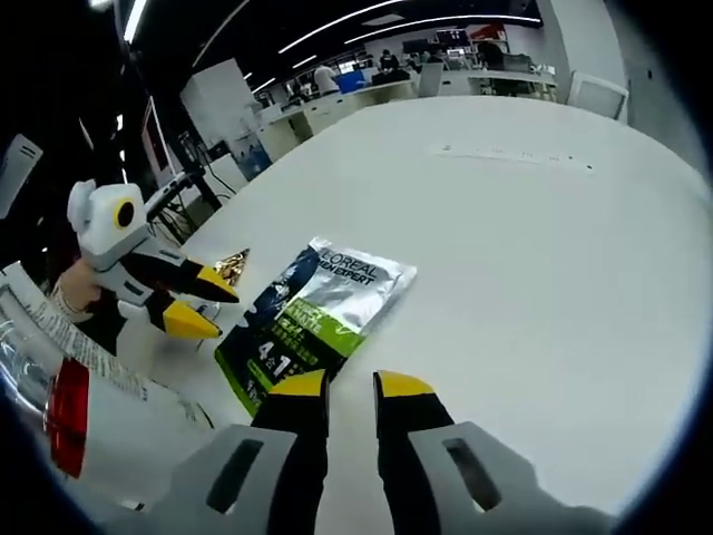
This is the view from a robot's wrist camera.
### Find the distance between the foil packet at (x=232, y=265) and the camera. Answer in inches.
That's 10.8 inches.

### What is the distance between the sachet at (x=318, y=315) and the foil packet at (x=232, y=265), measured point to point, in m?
My estimate is 0.171 meters.

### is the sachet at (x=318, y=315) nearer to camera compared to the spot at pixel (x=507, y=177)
Yes

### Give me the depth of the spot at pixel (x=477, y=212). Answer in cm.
Close to 19.3 centimeters.

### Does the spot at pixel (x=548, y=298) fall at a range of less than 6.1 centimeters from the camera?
No

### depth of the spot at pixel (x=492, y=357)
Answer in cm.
I'd say 11.0 centimeters.

